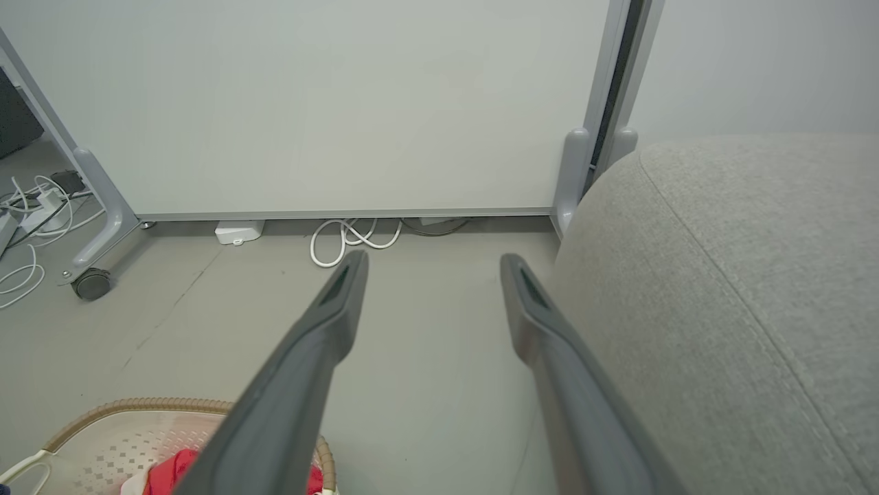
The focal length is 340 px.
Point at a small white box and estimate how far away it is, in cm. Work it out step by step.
Position in the image: (239, 231)
Endpoints: (215, 233), (261, 232)
Apparent size = √((261 - 215)² + (233 - 232)²) = 46 px
Actual size ≈ 9.8 cm
Distance from the camera = focal length × actual size / apparent size = 340 × 9.8 / 46 = 72.4 cm
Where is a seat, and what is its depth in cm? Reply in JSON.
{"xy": [722, 309], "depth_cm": 17.3}
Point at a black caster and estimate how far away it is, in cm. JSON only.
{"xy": [90, 283], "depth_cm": 64.0}
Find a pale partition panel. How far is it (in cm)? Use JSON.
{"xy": [309, 103], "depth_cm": 56.4}
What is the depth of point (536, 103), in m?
0.548
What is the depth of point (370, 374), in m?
0.515
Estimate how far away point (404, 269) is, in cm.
68.3
